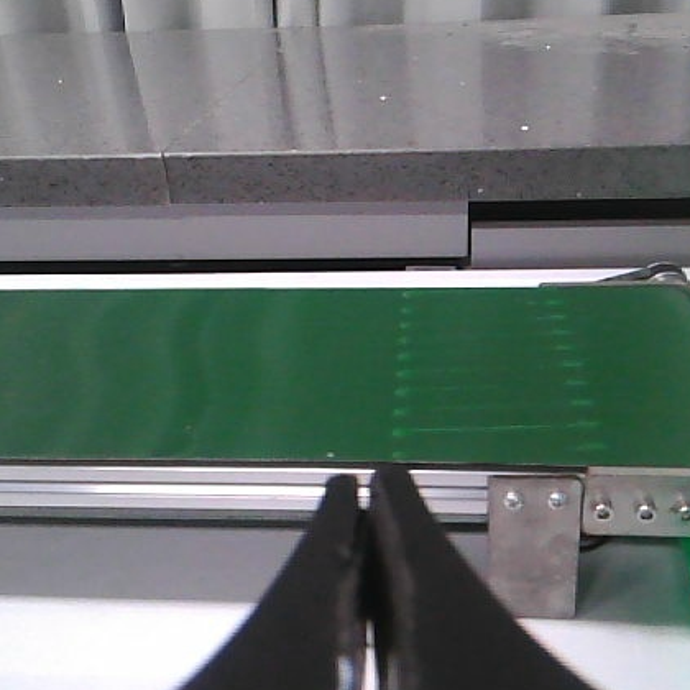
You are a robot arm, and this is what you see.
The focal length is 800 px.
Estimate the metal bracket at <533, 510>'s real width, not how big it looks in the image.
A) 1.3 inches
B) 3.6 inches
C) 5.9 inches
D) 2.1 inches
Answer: A
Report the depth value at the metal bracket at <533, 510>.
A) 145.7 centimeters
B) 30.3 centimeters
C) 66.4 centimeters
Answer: B
